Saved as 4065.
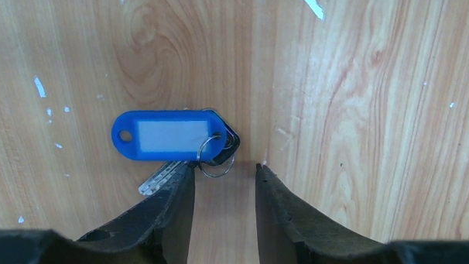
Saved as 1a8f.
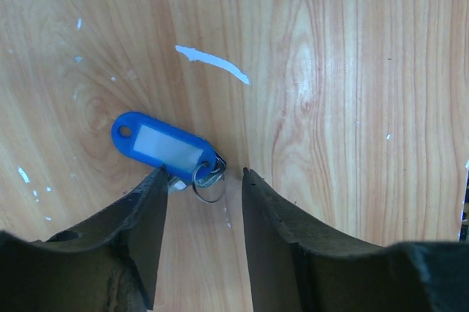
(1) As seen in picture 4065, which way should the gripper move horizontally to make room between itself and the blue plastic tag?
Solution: right
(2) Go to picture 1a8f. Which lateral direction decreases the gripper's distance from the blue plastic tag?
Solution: left
